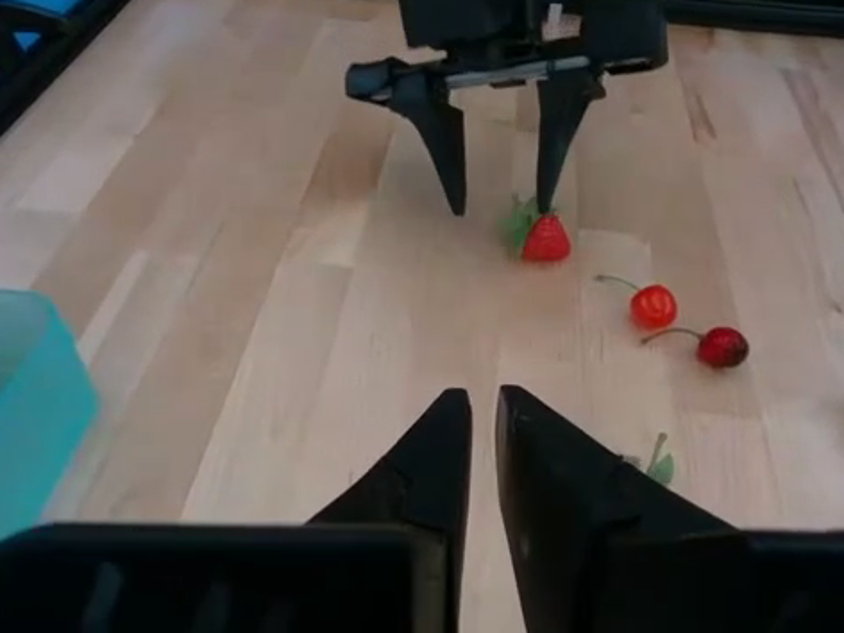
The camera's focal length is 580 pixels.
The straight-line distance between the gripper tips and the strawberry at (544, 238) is 10 in.
